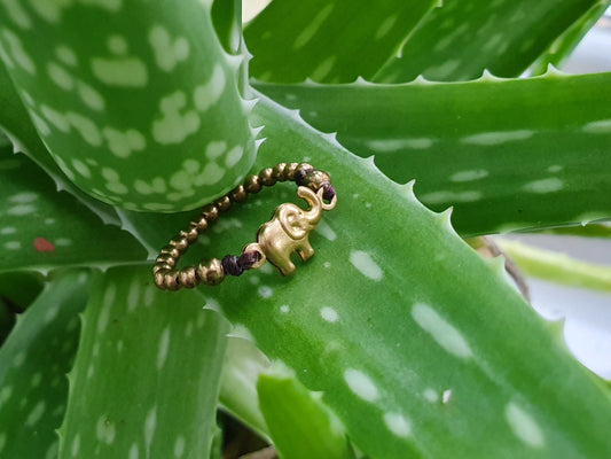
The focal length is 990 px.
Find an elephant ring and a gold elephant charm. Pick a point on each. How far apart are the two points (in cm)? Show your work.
Elephant ring: pixel (267, 234), depth: about 10.9 cm
Gold elephant charm: pixel (291, 230), depth: about 10.8 cm
Offset in the image plane: about 0.3 cm
Depth offset = 10.9 - 10.8 = 0.1 cm
Straight-line distance = sqrt(offset in the image plane^2 + depth offset^2) = sqrt(0.3^2 + 0.1^2) = 0.3 cm
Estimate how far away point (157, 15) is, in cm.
8.5
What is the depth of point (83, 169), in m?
0.100
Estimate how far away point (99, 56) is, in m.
0.086
